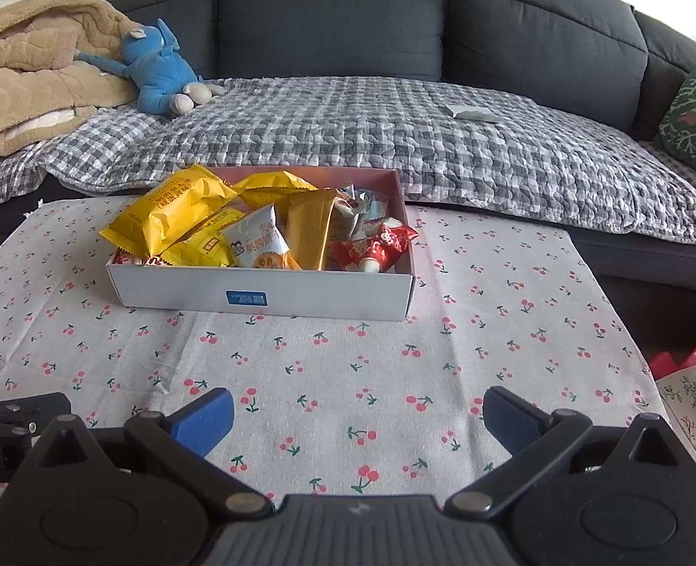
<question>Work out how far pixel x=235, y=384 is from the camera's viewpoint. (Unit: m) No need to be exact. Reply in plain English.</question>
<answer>Looking through the camera, pixel x=235, y=384 is about 0.25 m away.</answer>
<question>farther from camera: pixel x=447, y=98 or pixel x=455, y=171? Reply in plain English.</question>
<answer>As for pixel x=447, y=98 and pixel x=455, y=171, the farther away is pixel x=447, y=98.</answer>
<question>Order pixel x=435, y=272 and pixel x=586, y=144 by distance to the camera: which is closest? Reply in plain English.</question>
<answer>Comparing how far pixel x=435, y=272 and pixel x=586, y=144 are from the camera, the nearer is pixel x=435, y=272.</answer>
